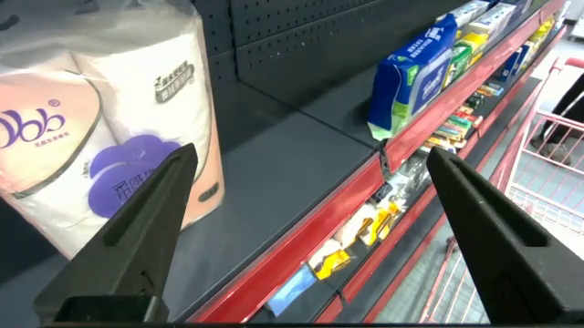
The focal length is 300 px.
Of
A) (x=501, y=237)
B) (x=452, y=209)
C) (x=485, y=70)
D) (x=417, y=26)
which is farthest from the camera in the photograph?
(x=417, y=26)

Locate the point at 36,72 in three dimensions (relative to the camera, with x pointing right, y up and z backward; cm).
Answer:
(-14.4, 5.3, -16.7)

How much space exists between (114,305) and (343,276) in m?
0.705

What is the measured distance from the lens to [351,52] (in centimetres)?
64.2

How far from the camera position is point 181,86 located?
0.707 ft

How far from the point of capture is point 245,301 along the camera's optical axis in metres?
0.280

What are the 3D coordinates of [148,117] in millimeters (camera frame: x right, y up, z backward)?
(-103, 35, -213)

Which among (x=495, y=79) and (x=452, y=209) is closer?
(x=452, y=209)

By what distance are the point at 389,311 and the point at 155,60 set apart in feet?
3.845

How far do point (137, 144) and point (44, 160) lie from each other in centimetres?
5.6

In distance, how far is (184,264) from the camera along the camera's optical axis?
0.917ft

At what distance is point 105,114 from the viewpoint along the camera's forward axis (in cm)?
19.8

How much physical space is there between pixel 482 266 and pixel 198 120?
21.6cm

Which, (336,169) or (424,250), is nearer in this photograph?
(336,169)

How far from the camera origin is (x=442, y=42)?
409 mm

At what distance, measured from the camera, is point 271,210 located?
326 mm

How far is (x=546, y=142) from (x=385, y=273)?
133.9 cm

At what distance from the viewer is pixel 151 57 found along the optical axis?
19.5 cm

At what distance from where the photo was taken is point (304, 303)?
2.170 feet

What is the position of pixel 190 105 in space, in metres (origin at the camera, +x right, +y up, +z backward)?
(-0.079, 0.047, -0.230)

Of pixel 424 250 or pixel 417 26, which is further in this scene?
pixel 424 250

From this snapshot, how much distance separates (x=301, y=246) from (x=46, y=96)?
24.7 cm

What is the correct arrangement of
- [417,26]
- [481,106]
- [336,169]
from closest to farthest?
[336,169], [417,26], [481,106]
